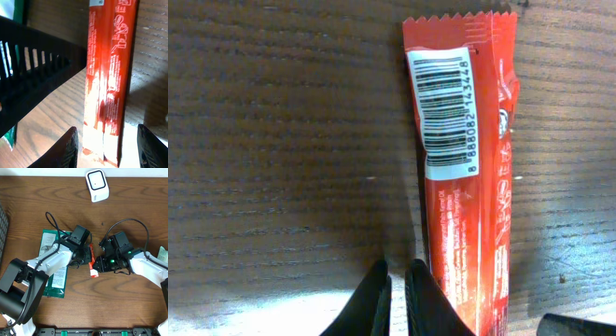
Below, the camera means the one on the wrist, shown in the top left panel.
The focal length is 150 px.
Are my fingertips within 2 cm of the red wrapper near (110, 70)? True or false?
false

